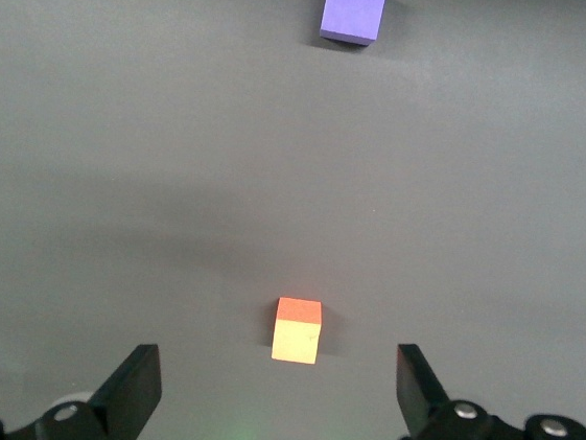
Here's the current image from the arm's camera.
The width across the orange block at column 298, row 330 works out to 6.2 centimeters.
Between the orange block at column 298, row 330 and the purple block at column 354, row 6, the one that lies farther from the camera is the orange block.
